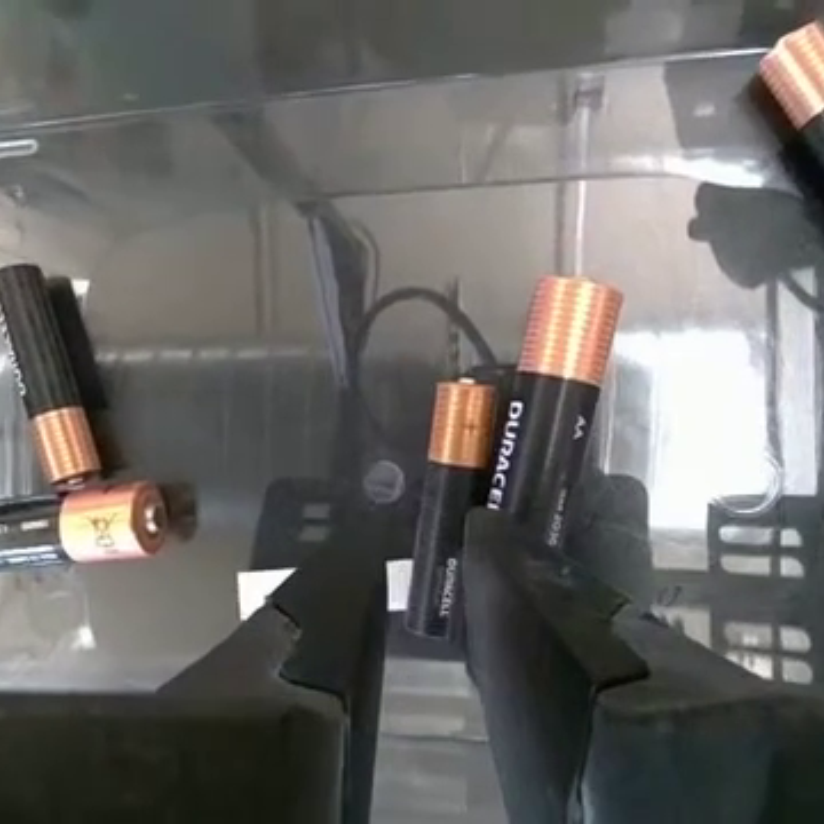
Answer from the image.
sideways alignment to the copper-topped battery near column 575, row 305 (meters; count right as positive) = +0.029
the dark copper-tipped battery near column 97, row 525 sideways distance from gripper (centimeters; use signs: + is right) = -5.9
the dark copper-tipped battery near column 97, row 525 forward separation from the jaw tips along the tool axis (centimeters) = 3.3
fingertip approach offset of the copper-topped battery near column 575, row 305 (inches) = 1.2
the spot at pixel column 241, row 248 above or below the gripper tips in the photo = above
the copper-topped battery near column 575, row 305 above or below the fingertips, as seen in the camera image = above
